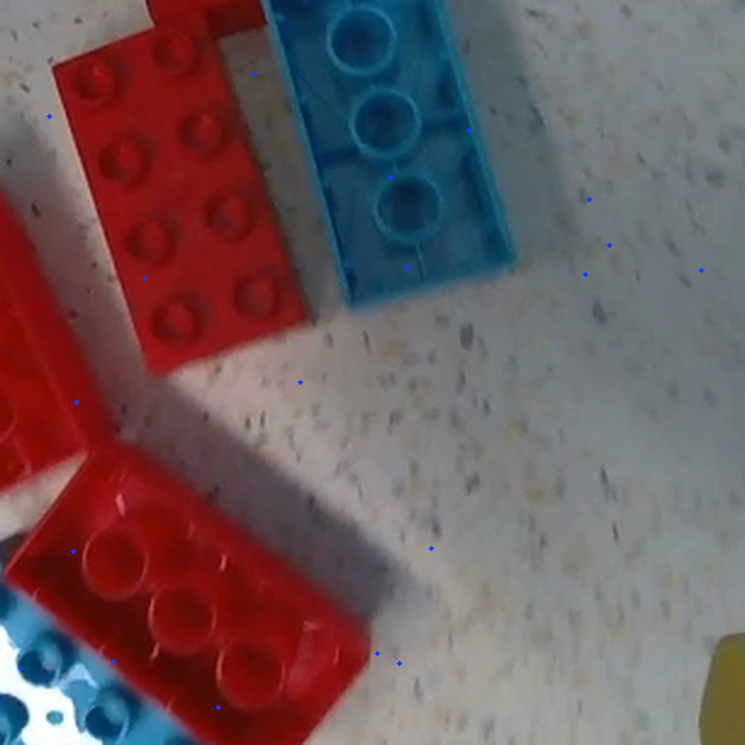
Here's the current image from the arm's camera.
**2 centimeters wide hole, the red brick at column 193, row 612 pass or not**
no

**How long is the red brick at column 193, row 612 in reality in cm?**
6.3

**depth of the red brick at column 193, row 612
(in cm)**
17.7

